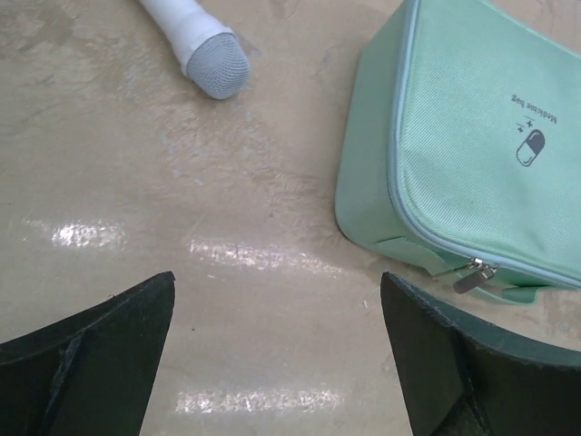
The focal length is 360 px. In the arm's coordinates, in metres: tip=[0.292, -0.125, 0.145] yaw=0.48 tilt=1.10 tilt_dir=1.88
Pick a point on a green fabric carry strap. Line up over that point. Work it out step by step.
Green fabric carry strap: at (400, 249)
Going straight down, the gripper lands at: (227, 290)
Offset right in the image ≈ 0.124 m
Offset up in the image ≈ 0.031 m
Image right, in the arm's axes = (cos(yaw), sin(yaw)) = (cos(0.48), sin(0.48)) = (0.887, 0.462)
Image up, in the arm's axes = (-sin(yaw), cos(yaw)) = (-0.462, 0.887)
Move = offset right × image right + offset up × image up = 0.124 × (0.887, 0.462) + 0.031 × (-0.462, 0.887) = (0.096, 0.085) m
Target = tip + move = (0.292, -0.125) + (0.096, 0.085) = (0.388, -0.040) m
Length of the move = √(0.096² + 0.085²) = 0.128 m
Lined up already (within 0.02 m)? 0.128 ≥ 0.02, so no
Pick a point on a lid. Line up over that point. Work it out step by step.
Lid: at (485, 150)
Going straight down, the gripper lands at: (227, 290)
Offset right in the image ≈ 0.174 m
Offset up in the image ≈ 0.103 m
Image right, in the arm's axes = (cos(yaw), sin(yaw)) = (cos(0.48), sin(0.48)) = (0.887, 0.462)
Image up, in the arm's axes = (-sin(yaw), cos(yaw)) = (-0.462, 0.887)
Move = offset right × image right + offset up × image up = 0.174 × (0.887, 0.462) + 0.103 × (-0.462, 0.887) = (0.107, 0.172) m
Target = tip + move = (0.292, -0.125) + (0.107, 0.172) = (0.399, 0.047) m
Length of the move = √(0.107² + 0.172²) = 0.203 m
Lined up already (within 0.02 m)? 0.203 ≥ 0.02, so no
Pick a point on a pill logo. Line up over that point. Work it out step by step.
Pill logo: at (529, 150)
Going straight down, the gripper lands at: (227, 290)
Offset right in the image ≈ 0.225 m
Offset up in the image ≈ 0.111 m
Image right, in the arm's axes = (cos(yaw), sin(yaw)) = (cos(0.48), sin(0.48)) = (0.887, 0.462)
Image up, in the arm's axes = (-sin(yaw), cos(yaw)) = (-0.462, 0.887)
Move = offset right × image right + offset up × image up = 0.225 × (0.887, 0.462) + 0.111 × (-0.462, 0.887) = (0.148, 0.202) m
Target = tip + move = (0.292, -0.125) + (0.148, 0.202) = (0.440, 0.077) m
Length of the move = √(0.148² + 0.202²) = 0.250 m
Lined up already (within 0.02 m)? 0.250 ≥ 0.02, so no
